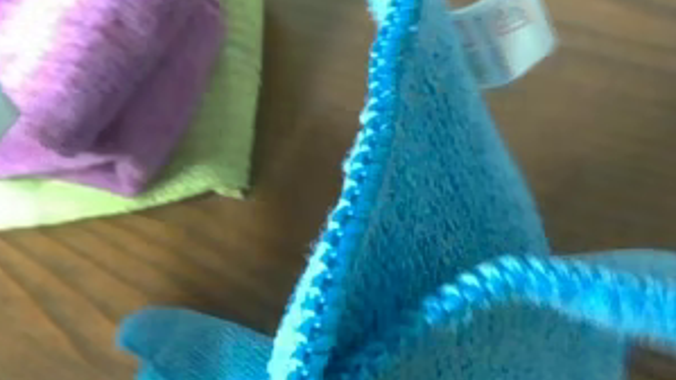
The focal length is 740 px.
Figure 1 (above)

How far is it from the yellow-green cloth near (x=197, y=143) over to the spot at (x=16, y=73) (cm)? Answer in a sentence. A string stretched from the yellow-green cloth near (x=197, y=143) to the spot at (x=16, y=73) would measure 8.0 cm.
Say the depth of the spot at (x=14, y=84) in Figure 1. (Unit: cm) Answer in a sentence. Looking through the camera, the spot at (x=14, y=84) in Figure 1 is about 26.8 cm away.
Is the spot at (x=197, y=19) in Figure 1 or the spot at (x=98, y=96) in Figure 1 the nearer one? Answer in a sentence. Of the spot at (x=98, y=96) in Figure 1 and the spot at (x=197, y=19) in Figure 1, the one nearer the lens is the spot at (x=98, y=96) in Figure 1.
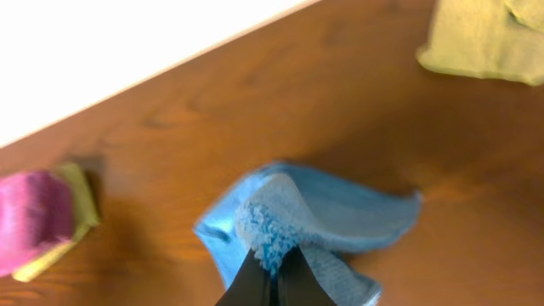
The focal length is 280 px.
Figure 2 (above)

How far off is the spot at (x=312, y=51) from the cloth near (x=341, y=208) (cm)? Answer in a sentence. The cloth near (x=341, y=208) and the spot at (x=312, y=51) are 23.5 cm apart.
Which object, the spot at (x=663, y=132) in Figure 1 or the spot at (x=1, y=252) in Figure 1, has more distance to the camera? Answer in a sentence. Of the spot at (x=663, y=132) in Figure 1 and the spot at (x=1, y=252) in Figure 1, the more remote from the camera is the spot at (x=1, y=252) in Figure 1.
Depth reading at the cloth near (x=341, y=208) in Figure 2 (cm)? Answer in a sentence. From the lens, the cloth near (x=341, y=208) in Figure 2 is about 30.3 cm away.
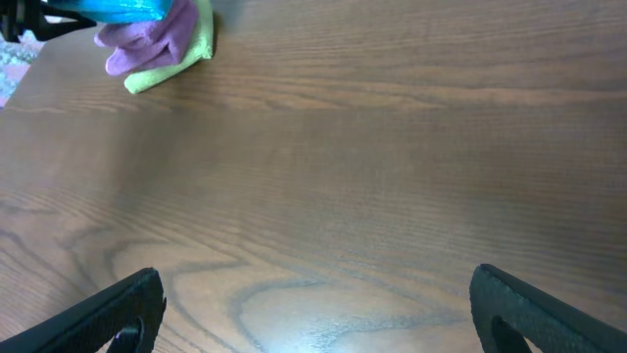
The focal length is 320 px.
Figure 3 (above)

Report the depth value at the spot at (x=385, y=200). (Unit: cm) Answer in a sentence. The spot at (x=385, y=200) sits 28.4 cm from the camera.
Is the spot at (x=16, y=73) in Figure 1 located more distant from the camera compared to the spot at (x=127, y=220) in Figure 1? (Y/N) N
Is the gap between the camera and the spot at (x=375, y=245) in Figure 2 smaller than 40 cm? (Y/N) Y
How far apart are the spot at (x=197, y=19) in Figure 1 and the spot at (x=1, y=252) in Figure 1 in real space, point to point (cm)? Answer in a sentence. Measured point to point, the spot at (x=197, y=19) in Figure 1 and the spot at (x=1, y=252) in Figure 1 are 15.6 cm apart.
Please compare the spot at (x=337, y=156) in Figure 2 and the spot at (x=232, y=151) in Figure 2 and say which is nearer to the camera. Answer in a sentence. Between the spot at (x=337, y=156) in Figure 2 and the spot at (x=232, y=151) in Figure 2, the lens is nearest to the spot at (x=337, y=156) in Figure 2.
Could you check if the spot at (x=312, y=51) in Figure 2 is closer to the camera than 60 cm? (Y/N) Y
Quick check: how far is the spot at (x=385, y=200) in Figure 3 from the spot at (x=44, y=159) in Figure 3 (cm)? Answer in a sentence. The spot at (x=44, y=159) in Figure 3 lies at a distance from the spot at (x=385, y=200) in Figure 3 of about 61.2 cm.
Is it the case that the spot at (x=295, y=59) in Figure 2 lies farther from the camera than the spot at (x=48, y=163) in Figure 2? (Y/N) N
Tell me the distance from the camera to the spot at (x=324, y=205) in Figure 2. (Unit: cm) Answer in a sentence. The spot at (x=324, y=205) in Figure 2 lies at roughly 30.8 cm from the camera.
